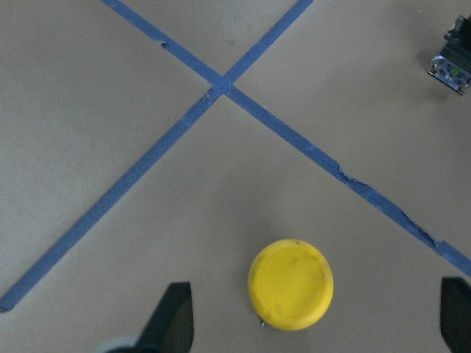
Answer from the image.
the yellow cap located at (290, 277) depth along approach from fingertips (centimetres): 2.0
